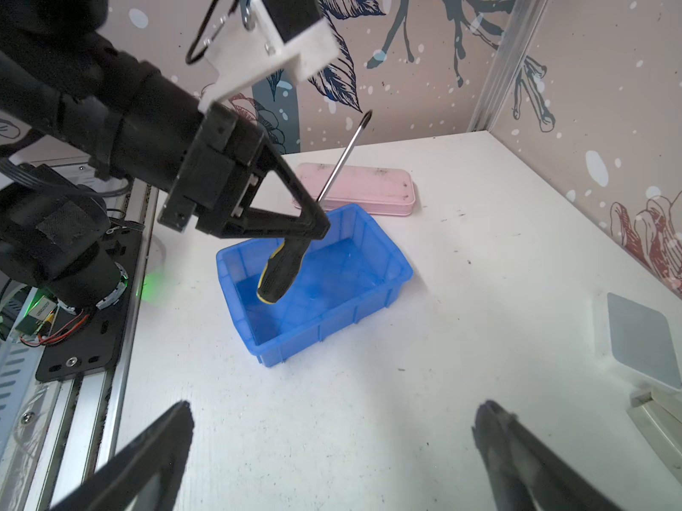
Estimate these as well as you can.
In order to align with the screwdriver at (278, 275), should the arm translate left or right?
Left.
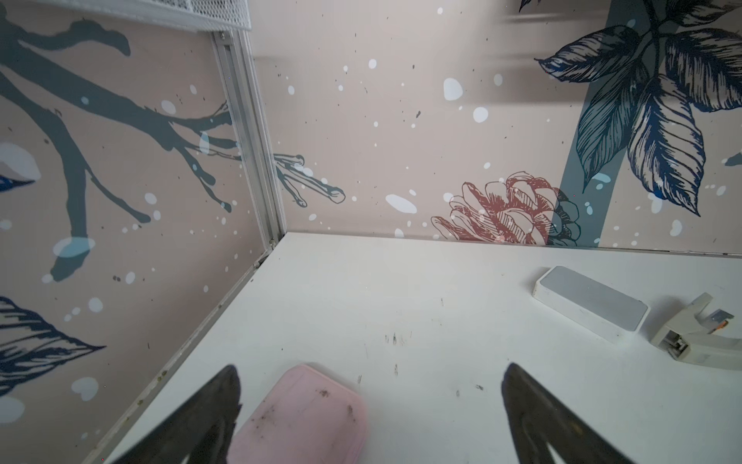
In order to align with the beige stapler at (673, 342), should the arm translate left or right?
Right.
